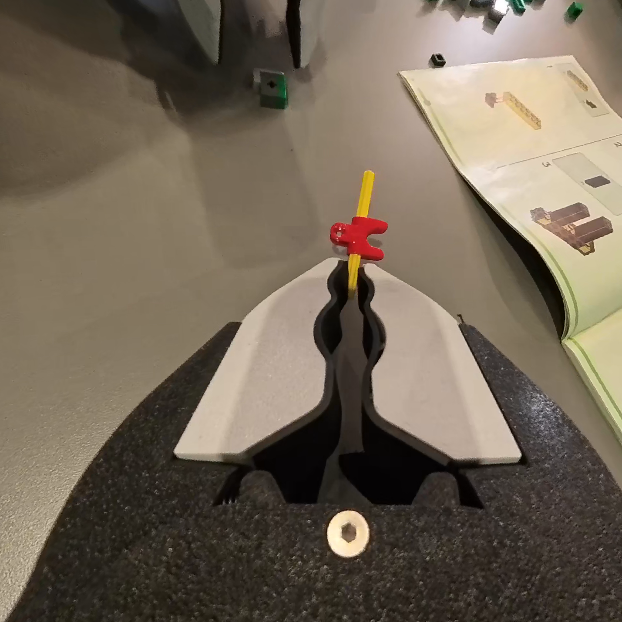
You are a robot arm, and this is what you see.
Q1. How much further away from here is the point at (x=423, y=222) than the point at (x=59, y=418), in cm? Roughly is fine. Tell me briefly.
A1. Roughly 5cm.

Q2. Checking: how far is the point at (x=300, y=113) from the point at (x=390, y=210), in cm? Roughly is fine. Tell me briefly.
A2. approx 7cm

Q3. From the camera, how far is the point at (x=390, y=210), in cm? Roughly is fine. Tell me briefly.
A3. Somewhere near 18cm.

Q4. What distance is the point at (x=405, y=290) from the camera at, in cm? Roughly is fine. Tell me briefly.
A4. 11cm from the camera.

